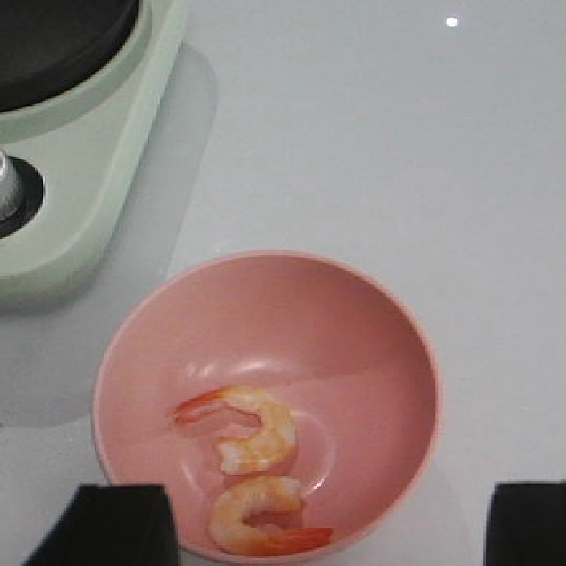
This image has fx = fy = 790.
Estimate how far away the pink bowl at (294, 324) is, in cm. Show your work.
Physical size ≈ 13.0 cm
Opposite edges: (149, 297), (388, 510)
Size in the image = √((388 - 149)² + (510 - 297)²) = 320 px
Depth = focal length × physical size / size in the image = 790 × 13.0 / 320 = 32.1 cm
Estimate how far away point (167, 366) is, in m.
0.342
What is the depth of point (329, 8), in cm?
51.9
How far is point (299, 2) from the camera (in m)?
0.522
